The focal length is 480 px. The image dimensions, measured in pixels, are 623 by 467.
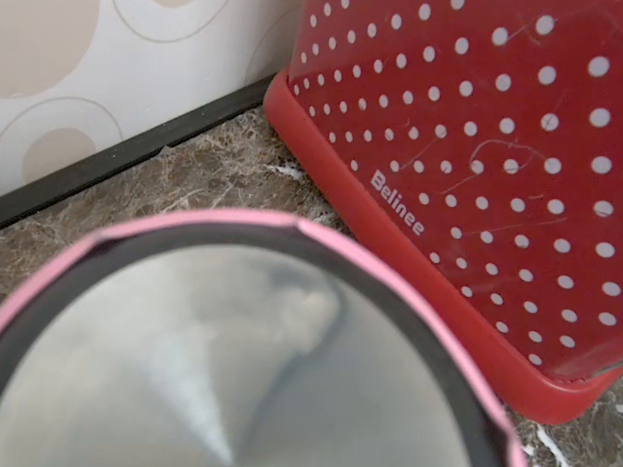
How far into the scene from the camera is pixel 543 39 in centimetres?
20.8

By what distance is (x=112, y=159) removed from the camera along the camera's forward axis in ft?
1.128

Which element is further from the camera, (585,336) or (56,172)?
(56,172)

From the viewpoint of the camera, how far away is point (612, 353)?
244mm

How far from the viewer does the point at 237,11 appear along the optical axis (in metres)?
0.369

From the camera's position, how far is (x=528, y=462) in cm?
29.3

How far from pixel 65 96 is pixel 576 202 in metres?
0.298

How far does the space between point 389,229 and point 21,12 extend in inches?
9.65

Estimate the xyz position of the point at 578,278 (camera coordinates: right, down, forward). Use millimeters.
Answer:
(113, 20, 234)

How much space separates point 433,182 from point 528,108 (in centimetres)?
6.1

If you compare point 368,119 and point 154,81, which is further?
point 154,81

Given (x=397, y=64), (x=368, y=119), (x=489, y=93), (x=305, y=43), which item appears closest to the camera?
(x=489, y=93)

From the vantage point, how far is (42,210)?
29.4cm

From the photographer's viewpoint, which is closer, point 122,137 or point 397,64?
point 397,64

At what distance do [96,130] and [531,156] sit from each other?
0.929 feet

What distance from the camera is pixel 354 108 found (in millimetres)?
296

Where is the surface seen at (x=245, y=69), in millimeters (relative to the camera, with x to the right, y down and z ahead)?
(-59, -130, 414)

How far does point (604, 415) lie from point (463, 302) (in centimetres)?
11.6

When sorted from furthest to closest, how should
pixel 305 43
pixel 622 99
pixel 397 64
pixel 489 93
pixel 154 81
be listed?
pixel 154 81 → pixel 305 43 → pixel 397 64 → pixel 489 93 → pixel 622 99

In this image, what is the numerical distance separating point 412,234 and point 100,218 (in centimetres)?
19.9

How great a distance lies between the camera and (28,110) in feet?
0.968

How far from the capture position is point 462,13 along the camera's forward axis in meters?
0.227

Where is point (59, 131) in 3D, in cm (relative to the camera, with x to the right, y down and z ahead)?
(-18.2, -7.0, 32.2)
